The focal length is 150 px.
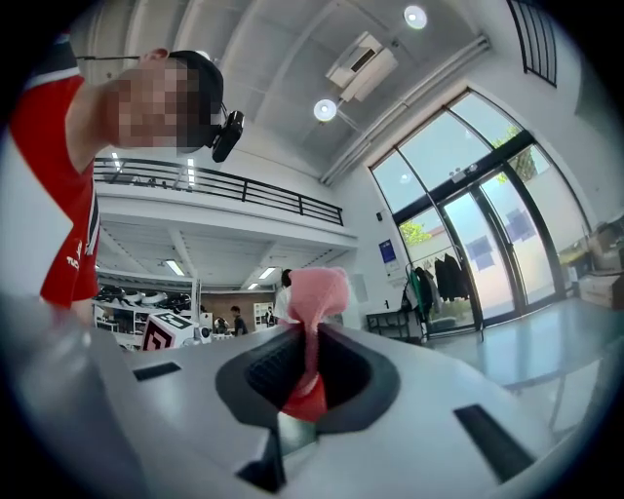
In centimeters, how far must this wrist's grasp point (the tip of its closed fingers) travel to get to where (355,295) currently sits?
308.1

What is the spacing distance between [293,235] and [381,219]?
1.892 m

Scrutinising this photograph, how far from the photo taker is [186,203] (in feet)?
5.609

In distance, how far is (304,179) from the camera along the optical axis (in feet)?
12.812

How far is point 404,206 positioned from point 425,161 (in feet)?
3.678

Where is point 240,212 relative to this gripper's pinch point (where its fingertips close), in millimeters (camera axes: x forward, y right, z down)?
(2081, -1204, -663)

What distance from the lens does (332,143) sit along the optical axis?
4.031 meters

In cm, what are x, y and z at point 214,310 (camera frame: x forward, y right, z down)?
(498.9, -407.2, 241.5)

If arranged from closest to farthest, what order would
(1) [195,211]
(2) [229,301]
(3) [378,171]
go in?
(1) [195,211] < (3) [378,171] < (2) [229,301]

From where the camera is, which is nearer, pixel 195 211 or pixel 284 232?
pixel 195 211

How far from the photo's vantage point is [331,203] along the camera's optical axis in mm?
4028

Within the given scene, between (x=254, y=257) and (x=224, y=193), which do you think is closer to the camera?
(x=224, y=193)

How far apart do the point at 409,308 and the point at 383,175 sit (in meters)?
3.084

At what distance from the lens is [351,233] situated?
345.4 centimetres

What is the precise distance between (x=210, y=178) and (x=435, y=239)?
442.5 cm

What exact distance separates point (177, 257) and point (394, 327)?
4.883 meters

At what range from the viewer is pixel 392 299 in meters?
2.559

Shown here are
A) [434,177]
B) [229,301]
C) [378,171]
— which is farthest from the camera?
[229,301]

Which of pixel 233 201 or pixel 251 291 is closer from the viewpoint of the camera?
pixel 233 201

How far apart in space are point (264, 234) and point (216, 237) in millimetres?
1087

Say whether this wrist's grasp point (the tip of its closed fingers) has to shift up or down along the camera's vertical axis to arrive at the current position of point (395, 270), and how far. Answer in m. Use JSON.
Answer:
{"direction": "down", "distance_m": 0.330}

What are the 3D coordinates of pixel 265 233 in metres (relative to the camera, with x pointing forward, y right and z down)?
(2.359, -0.822, -0.285)

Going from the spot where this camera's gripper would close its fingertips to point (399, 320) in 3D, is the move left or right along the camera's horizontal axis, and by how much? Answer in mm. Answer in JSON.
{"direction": "right", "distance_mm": 1457}

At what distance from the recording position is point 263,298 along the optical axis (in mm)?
6186

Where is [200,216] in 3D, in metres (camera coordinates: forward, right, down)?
(1.820, -1.697, -0.499)

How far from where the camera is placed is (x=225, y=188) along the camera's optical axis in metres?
2.383

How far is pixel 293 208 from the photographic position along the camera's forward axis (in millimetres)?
3201
